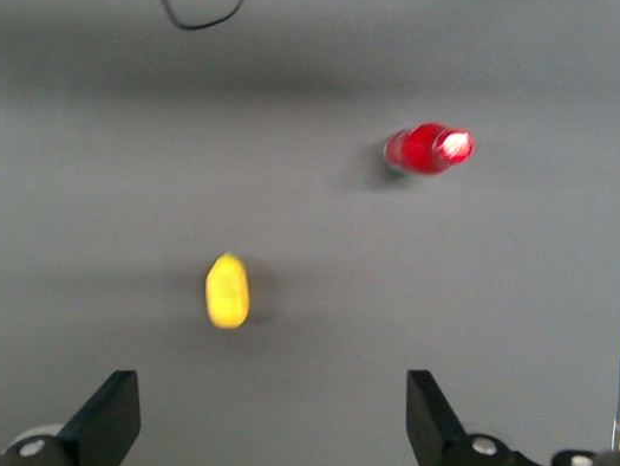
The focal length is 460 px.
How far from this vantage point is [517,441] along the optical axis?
617mm

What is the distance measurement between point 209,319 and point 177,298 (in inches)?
1.89

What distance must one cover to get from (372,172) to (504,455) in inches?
18.82

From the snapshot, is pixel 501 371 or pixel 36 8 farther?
pixel 501 371

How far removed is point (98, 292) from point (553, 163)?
586 millimetres

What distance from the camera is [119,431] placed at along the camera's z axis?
4.97 inches

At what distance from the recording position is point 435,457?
0.108 m

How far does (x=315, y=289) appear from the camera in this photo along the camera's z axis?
573 millimetres

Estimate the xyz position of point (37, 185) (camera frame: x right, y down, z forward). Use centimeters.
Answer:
(-33.2, -5.8, 53.9)

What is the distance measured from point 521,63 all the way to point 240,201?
0.376m

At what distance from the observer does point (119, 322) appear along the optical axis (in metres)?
0.568

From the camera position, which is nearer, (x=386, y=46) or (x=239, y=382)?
(x=386, y=46)

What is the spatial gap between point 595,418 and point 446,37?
0.530m

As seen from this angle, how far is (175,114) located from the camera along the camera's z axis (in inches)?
21.05

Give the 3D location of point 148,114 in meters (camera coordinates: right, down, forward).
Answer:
(-0.193, -0.142, 0.533)

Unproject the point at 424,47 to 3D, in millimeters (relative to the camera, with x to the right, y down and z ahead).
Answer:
(135, -219, 536)

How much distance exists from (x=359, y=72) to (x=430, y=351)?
0.360m

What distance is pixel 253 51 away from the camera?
1.733 ft

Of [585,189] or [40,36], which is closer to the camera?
[40,36]

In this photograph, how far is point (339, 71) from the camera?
536 mm

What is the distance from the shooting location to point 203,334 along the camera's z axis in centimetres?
57.5
